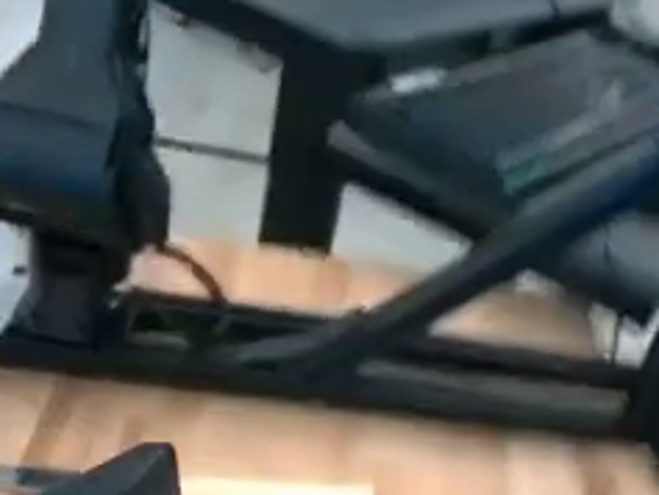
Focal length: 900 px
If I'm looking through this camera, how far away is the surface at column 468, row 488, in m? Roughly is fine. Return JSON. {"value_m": 0.49}
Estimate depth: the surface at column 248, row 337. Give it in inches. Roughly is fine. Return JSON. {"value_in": 22}
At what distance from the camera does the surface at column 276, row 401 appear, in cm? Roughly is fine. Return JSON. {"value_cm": 54}
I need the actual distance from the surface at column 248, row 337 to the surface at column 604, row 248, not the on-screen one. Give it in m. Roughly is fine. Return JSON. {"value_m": 0.26}
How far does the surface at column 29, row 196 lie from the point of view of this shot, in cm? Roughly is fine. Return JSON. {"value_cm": 48}
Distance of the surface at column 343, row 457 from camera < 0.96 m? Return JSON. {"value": true}
